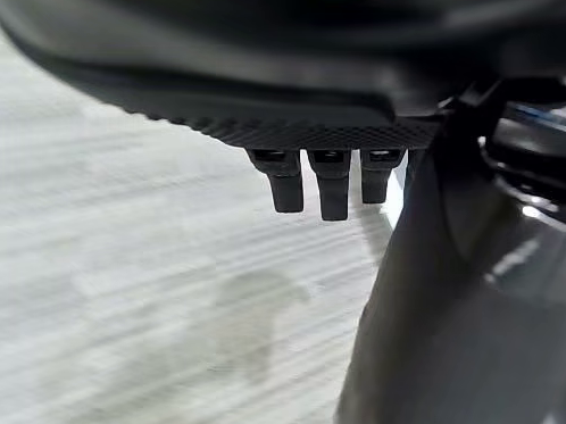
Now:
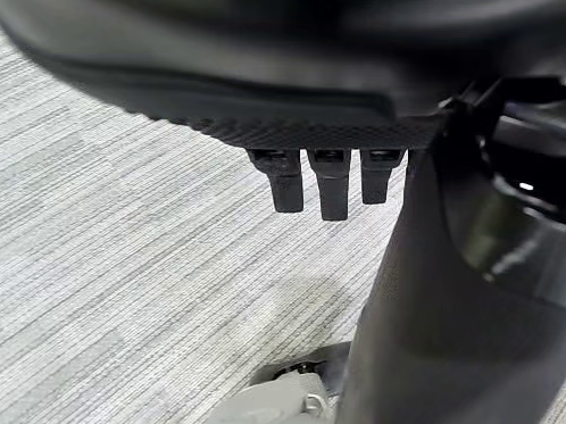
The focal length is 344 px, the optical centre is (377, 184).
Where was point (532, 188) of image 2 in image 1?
moved
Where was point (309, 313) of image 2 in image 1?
out of view
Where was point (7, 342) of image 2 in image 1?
out of view
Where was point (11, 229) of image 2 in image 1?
out of view
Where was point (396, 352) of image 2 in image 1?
on the gripper
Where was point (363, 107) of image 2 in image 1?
on the gripper
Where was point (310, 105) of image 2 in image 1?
on the gripper
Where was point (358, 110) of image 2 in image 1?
on the gripper
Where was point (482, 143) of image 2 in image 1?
on the gripper
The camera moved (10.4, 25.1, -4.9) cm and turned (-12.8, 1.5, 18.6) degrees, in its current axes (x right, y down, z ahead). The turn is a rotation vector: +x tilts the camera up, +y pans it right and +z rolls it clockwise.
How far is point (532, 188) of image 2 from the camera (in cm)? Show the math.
Same point in image 1: it moved, so can't triangulate
Estimated depth: about 5.9 cm
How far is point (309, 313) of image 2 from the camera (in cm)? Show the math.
Same point in image 1: out of view, so can't triangulate
Estimated depth: about 61.2 cm
